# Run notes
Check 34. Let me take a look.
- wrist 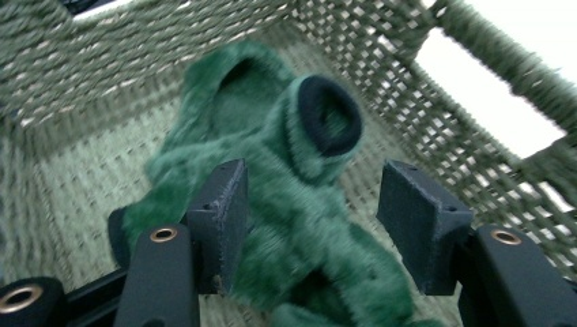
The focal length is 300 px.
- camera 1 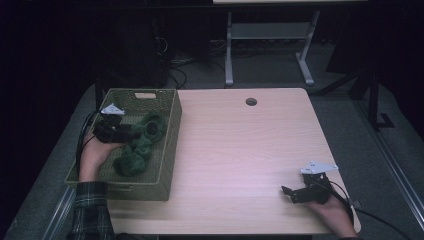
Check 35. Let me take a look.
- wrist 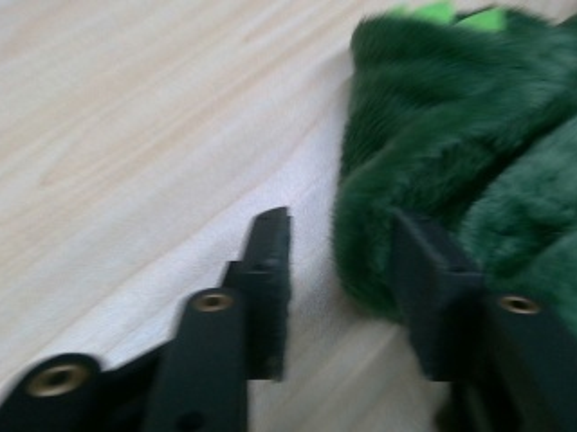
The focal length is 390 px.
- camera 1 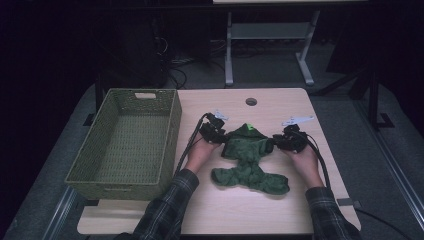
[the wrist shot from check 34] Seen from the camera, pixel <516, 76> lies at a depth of 128 mm.
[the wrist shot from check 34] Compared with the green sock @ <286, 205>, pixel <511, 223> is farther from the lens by 29 mm.
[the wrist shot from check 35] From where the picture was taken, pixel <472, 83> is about 95 mm away.
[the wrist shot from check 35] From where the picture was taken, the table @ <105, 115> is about 158 mm away.
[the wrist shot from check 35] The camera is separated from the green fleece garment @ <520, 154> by 96 mm.
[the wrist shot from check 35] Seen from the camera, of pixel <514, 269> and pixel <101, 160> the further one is pixel <101, 160>.
